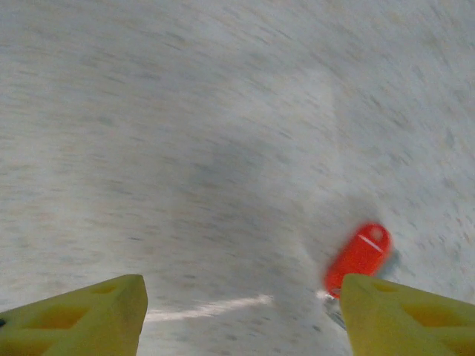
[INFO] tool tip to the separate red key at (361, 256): 97mm
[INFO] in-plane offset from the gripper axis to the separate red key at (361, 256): 67mm right, 38mm down
